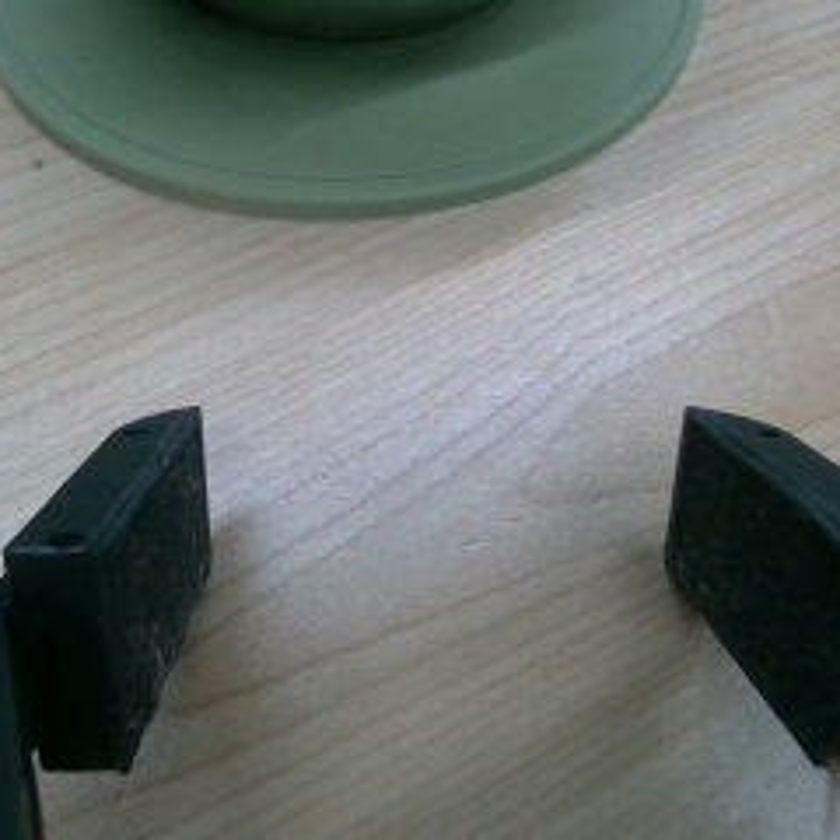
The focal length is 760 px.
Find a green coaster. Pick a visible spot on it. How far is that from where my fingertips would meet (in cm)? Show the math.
Where the fingertips would meet: at (429, 471), depth ≈ 11.4 cm
Green coaster: at (253, 120), depth ≈ 14.4 cm
Ahead = object depth - fingertip depth = 14.4 - 11.4 = 3.0 cm
Right of the fingertips ≈ -3.1 cm
Down from the fingertips ≈ -6.4 cm
Total distance = sqrt(ahead^2 + right^2 + down^2) = sqrt(3.0^2 + (-3.1)^2 + (-6.4)^2) = 7.7 cm
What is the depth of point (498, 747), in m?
0.10
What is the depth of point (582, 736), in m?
0.10
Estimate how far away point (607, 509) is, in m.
0.11
